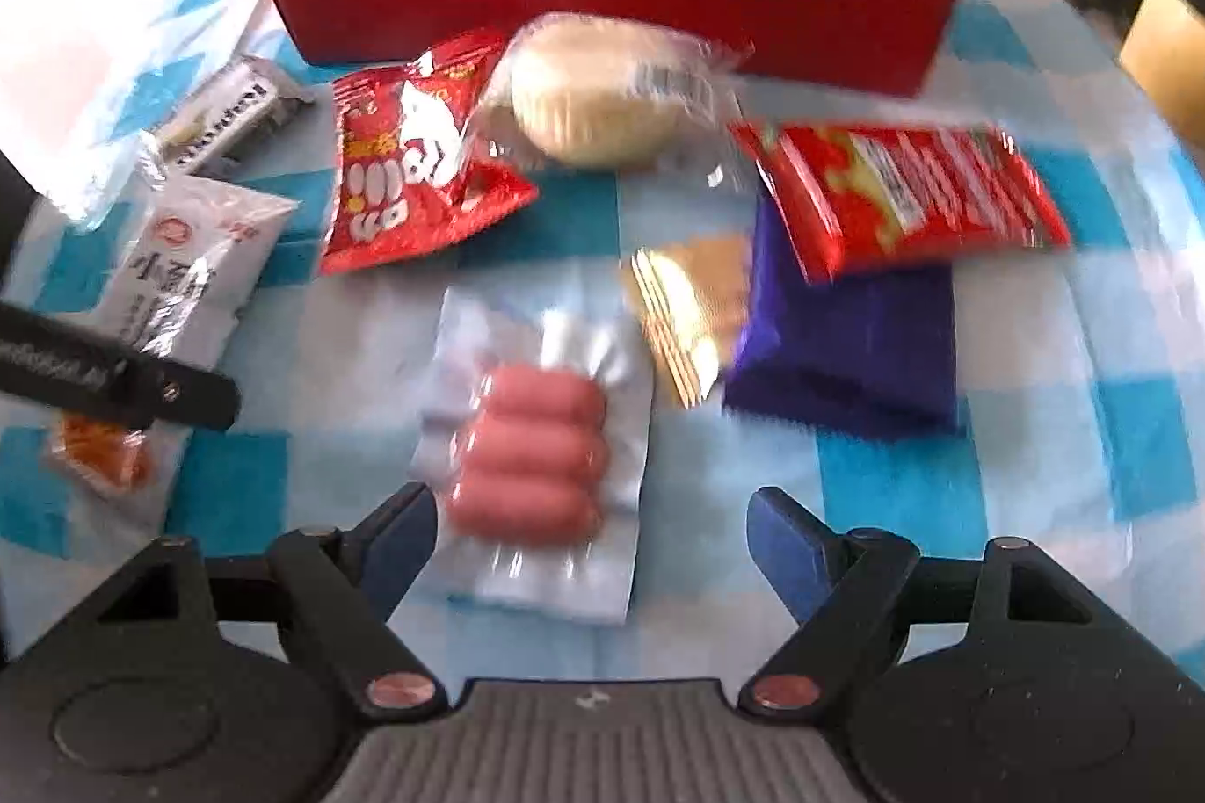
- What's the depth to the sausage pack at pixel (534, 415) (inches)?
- Approximately 7.3 inches.
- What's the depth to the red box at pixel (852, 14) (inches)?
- Approximately 8.4 inches.
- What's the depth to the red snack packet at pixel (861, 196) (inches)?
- Approximately 7.4 inches.
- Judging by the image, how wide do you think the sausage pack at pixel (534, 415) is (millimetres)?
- I'd estimate 68 millimetres.
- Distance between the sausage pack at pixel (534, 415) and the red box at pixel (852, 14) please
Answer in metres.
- Around 0.189 metres, point to point.
